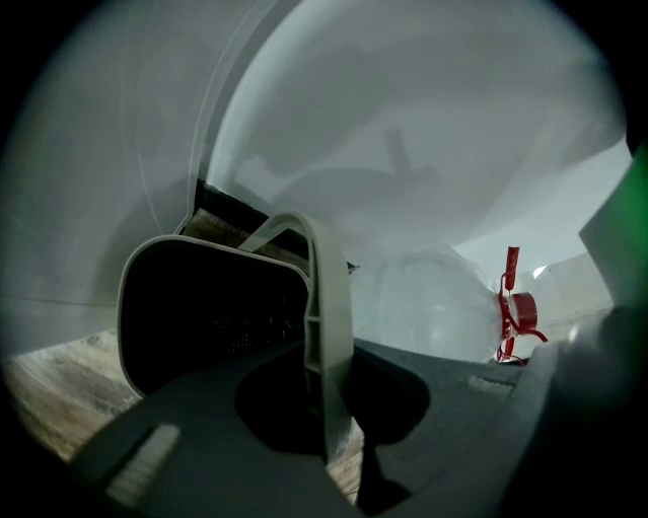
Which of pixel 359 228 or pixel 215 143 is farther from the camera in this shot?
pixel 359 228

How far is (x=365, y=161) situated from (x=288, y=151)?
114 millimetres

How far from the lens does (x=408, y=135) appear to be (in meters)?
0.150

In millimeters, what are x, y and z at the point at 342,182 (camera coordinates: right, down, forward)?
(30, -127, 238)

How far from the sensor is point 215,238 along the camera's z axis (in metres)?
0.324

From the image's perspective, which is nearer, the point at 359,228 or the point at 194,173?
the point at 194,173

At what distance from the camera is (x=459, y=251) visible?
34.8 centimetres

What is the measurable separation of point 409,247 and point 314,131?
0.347 metres

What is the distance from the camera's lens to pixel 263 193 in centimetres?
27.4

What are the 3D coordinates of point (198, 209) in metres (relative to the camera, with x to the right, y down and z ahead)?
(-0.292, -0.116, 0.290)

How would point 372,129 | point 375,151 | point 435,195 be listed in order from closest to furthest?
point 372,129, point 375,151, point 435,195

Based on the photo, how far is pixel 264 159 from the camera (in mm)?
209

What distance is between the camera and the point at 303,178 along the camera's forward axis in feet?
0.784

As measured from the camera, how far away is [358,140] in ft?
0.560

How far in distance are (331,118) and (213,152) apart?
0.645ft

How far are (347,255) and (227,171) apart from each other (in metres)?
0.366

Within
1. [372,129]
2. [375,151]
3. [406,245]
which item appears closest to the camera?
[372,129]

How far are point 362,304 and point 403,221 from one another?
0.675ft

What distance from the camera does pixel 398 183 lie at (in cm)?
22.0

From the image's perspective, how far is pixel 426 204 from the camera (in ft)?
0.795

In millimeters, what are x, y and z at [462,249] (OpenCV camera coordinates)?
(387, -26, 338)

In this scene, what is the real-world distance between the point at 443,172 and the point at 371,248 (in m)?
0.254

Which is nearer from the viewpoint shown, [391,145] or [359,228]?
[391,145]
